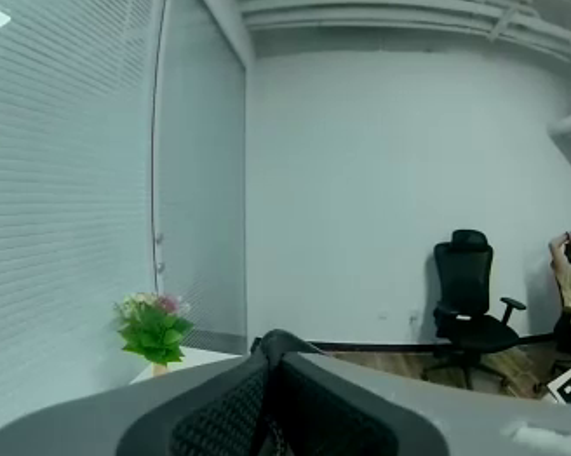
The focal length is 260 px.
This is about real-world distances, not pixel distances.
Operator: How far is it from the point at (322, 70) over to the point at (354, 359)? Answer in a sentence.
Robot: Taking depth into account, the point at (322, 70) and the point at (354, 359) are 257 cm apart.
Operator: does the office chair at (467, 291) sit further than 300 cm away from the lens
Robot: no
Operator: Find the distance between the point at (458, 183) and the camera. Answer in a sentence.
Robot: The point at (458, 183) lies at roughly 206 cm from the camera.
Operator: Camera-to-point at (322, 70) range? Answer in a sentence.
Robot: Looking through the camera, the point at (322, 70) is about 209 cm away.
Operator: The point at (354, 359): more than 90 cm from the lens or not?
Robot: yes
